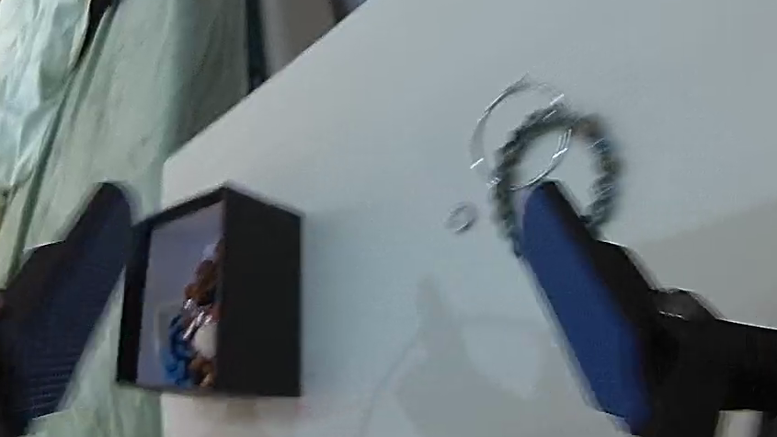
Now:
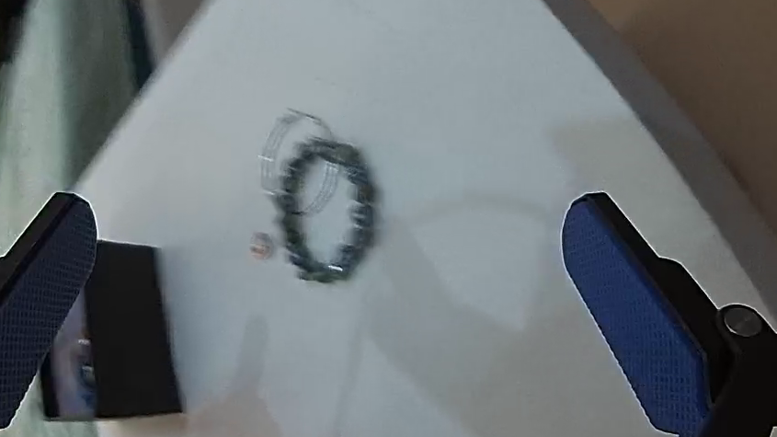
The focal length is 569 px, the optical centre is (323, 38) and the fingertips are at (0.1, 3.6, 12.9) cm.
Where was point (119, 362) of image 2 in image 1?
[242, 332]
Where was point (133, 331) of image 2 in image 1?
[266, 299]
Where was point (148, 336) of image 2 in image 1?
[280, 307]
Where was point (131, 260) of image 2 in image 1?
[275, 223]
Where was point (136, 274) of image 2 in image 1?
[281, 238]
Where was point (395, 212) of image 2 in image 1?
[642, 189]
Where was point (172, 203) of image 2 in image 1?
[334, 166]
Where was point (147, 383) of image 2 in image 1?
[272, 358]
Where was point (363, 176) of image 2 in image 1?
[609, 150]
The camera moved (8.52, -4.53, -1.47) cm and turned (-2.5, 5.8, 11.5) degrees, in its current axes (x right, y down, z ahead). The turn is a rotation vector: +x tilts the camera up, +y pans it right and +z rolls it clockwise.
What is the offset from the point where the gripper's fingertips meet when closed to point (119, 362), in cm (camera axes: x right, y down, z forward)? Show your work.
In image 1: (242, 332)
Lens distortion: too large to triangulate
Depth: about 28.1 cm
Right of the camera: about -12.1 cm
Down from the camera: about 19.2 cm
From the fingertips = (right, down, depth) - fingertips = (-12.1, 19.2, 28.1) - (0.1, 3.6, 12.9) = (-12.2, 15.6, 15.2) cm
Between the fingers? no
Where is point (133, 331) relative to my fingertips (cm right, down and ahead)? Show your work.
In image 1: (266, 299)
Lens distortion: too large to triangulate
Depth: about 30.2 cm
Right of the camera: about -11.7 cm
Down from the camera: about 18.0 cm
From the fingertips = (right, down, depth) - fingertips = (-11.7, 18.0, 30.2) - (0.1, 3.6, 12.9) = (-11.8, 14.4, 17.3) cm
Between the fingers? no
